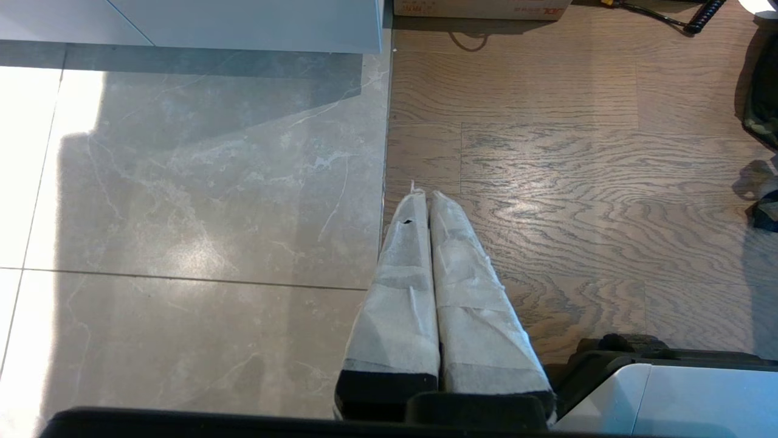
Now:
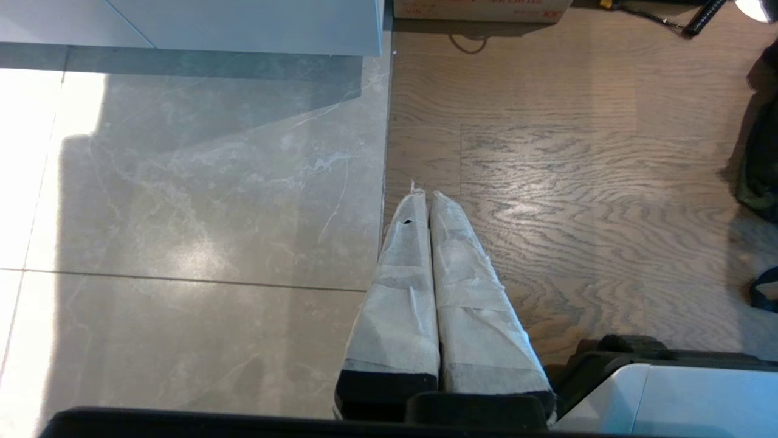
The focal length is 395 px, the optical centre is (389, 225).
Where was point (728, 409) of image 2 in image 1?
[730, 408]
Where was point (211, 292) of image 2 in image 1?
[211, 291]
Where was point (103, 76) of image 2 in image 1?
[102, 74]
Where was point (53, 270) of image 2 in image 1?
[53, 269]
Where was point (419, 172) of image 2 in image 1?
[419, 170]
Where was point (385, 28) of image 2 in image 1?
[385, 25]
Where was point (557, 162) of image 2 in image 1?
[557, 160]
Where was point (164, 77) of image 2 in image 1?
[163, 75]
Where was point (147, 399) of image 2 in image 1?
[147, 398]
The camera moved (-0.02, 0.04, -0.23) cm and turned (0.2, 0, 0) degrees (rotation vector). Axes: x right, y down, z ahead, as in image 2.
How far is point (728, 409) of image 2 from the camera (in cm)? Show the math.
Match in image 1: (730, 408)
Lens distortion: small
Without the rotation = (730, 408) rotated by (-0.2, 0, 0) degrees = (731, 410)
Shift in x = 731 - 728 = 3 px, too small to triangulate
Depth ≈ 38.5 cm
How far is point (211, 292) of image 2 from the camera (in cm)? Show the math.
Match in image 1: (211, 291)
Lens distortion: small
Without the rotation = (211, 291) rotated by (-0.2, 0, 0) degrees = (211, 292)
Shift in x = 211 - 211 = 0 px, too small to triangulate
Depth ≈ 65.4 cm
